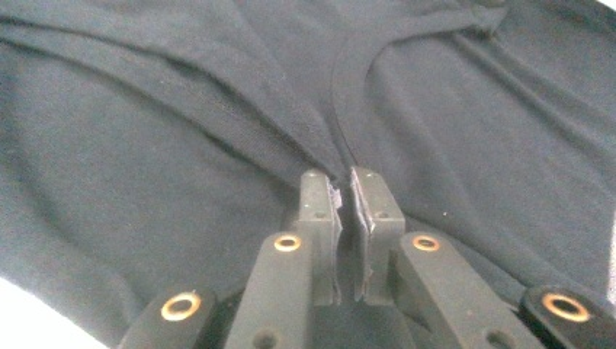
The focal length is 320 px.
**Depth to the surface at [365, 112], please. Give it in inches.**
The camera is 5.6in from the surface at [365, 112].

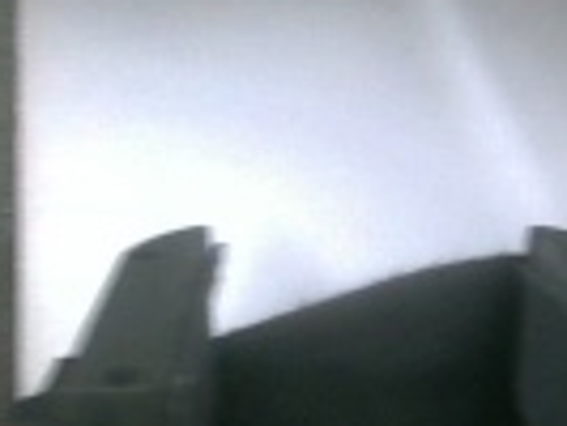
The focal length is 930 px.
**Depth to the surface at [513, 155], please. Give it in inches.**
The camera is 5.0in from the surface at [513, 155].

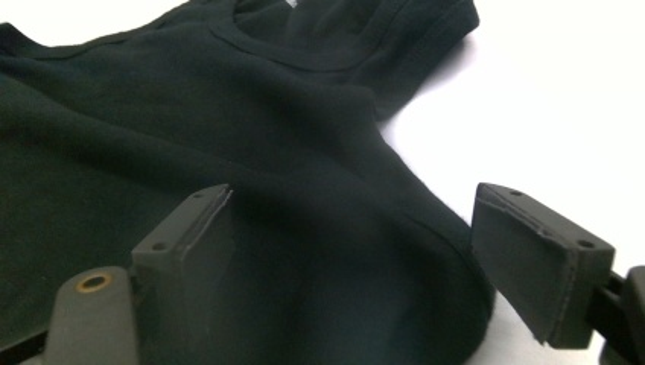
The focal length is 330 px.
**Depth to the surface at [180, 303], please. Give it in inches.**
The camera is 2.5in from the surface at [180, 303].

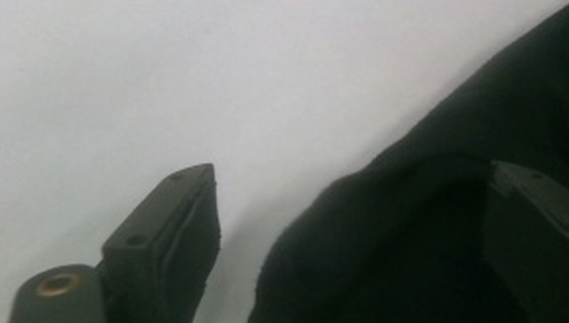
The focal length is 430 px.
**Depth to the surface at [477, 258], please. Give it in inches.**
The camera is 4.2in from the surface at [477, 258].

